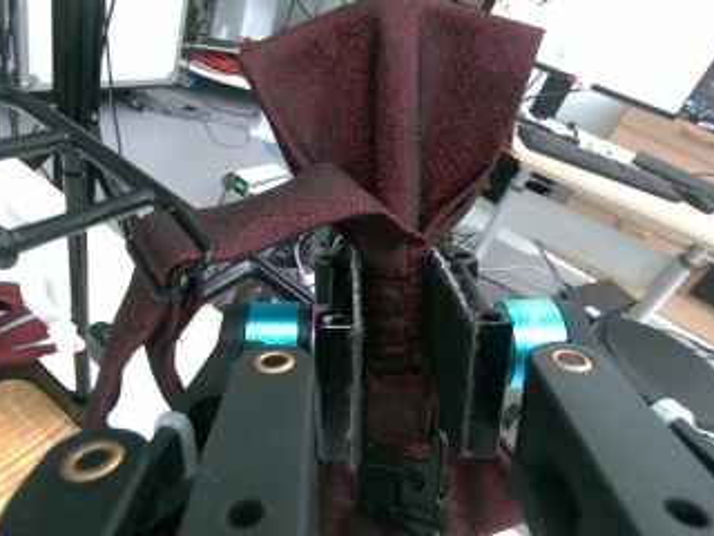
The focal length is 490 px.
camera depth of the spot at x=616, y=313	2.0 m.
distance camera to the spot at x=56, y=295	0.2 m.
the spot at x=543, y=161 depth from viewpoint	1.2 m.
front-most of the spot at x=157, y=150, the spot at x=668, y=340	The spot at x=668, y=340.
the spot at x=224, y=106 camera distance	2.5 m.
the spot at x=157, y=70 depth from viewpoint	2.1 m.
